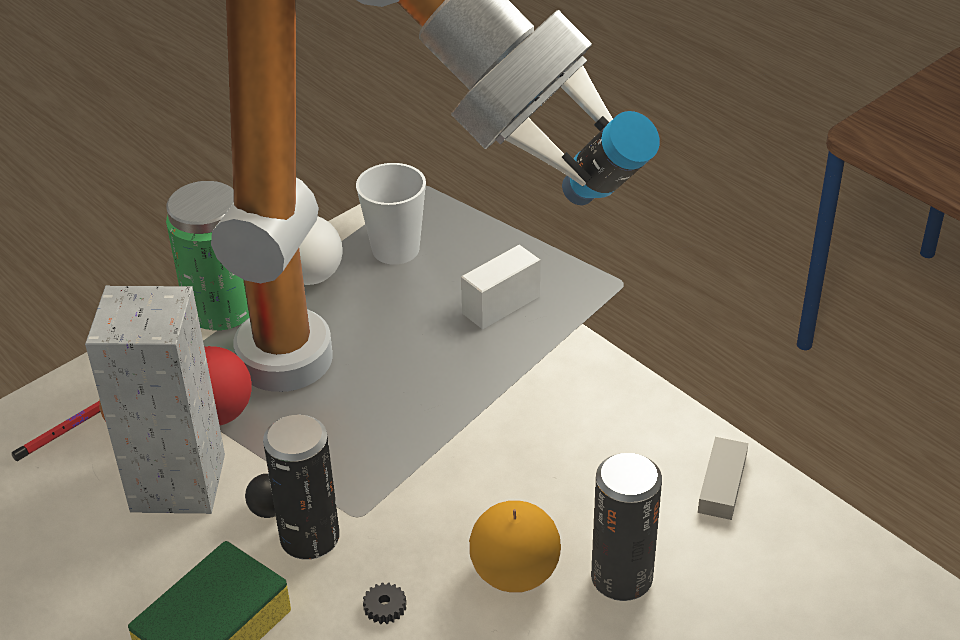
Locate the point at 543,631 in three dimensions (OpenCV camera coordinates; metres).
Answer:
(0.053, 0.260, 1.243)

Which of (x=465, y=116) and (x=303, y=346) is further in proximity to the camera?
(x=303, y=346)

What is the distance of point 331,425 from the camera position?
4.678 ft

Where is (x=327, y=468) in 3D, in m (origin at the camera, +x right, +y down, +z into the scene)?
(-0.128, 0.124, 1.248)

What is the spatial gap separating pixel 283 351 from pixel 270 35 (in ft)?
1.17

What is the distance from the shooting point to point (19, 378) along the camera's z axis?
2.69 meters

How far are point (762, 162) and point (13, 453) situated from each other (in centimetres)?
207.8

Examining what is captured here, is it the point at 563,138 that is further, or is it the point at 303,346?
the point at 563,138

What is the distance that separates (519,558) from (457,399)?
25.7 centimetres

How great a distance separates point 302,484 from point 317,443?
39 mm

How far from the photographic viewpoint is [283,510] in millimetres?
1263

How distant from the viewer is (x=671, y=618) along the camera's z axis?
4.102 ft

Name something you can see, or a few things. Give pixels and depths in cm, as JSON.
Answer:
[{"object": "gear", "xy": [387, 609], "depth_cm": 125.1}]

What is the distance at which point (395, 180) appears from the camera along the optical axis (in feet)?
5.25

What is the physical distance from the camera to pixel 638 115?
1170 mm

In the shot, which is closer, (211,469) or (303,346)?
(211,469)

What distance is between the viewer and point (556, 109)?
3301 mm

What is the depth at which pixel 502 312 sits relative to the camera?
5.016ft
